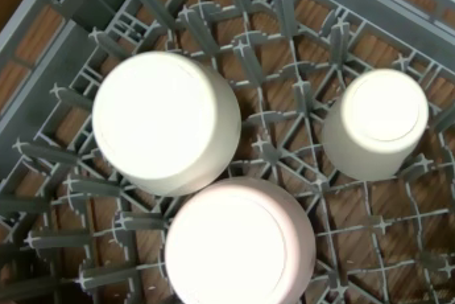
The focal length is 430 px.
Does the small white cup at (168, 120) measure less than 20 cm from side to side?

yes

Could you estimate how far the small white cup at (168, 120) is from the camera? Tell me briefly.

Looks like 31.9 cm.

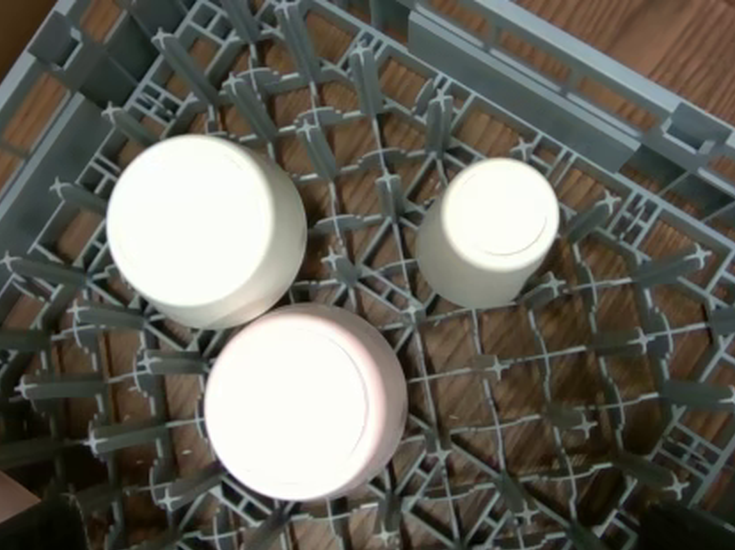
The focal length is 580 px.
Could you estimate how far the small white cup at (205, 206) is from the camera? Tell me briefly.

Looks like 32.0 cm.

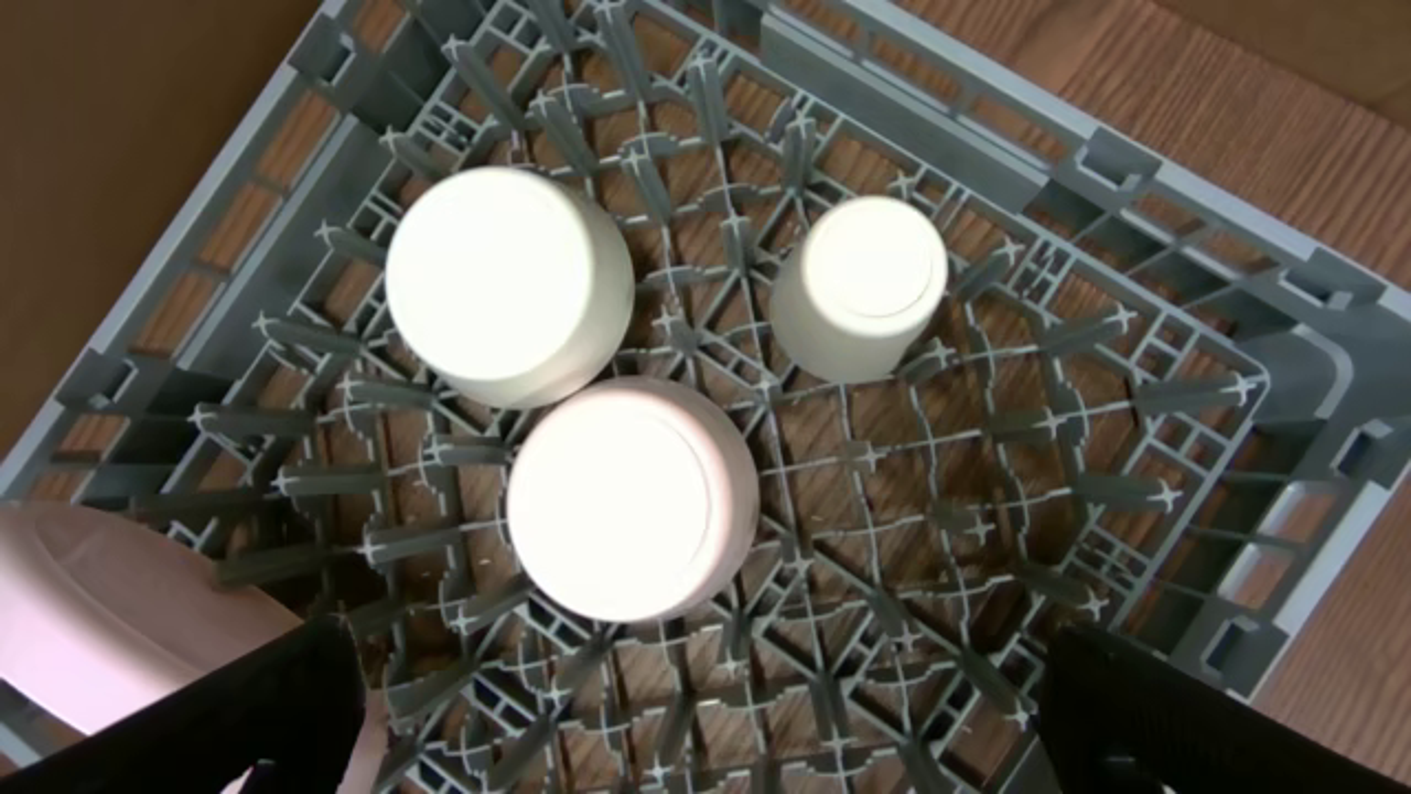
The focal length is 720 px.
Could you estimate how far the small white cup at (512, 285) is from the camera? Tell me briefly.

Looks like 31.8 cm.

